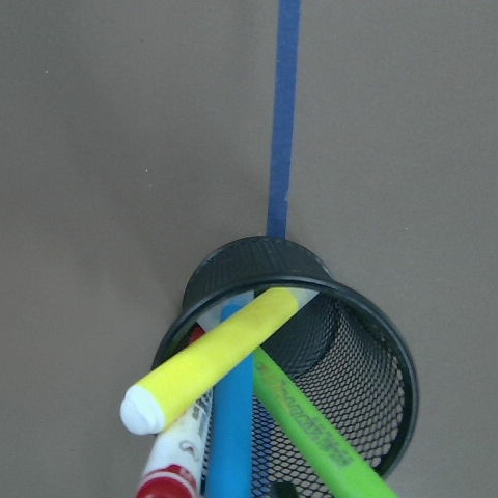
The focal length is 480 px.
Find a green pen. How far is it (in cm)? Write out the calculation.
Pixel: (350, 477)
Edge pixels: (298, 448), (328, 421)
Size in pixels = √((328 − 298)² + (448 − 421)²) = 40 px
Physical size ≈ 1.4 cm
Depth = focal length × physical size / size in pixels = 480 × 1.4 / 40 = 16.8 cm
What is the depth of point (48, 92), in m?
0.239
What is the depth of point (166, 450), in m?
0.137
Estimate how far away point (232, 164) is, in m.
0.239
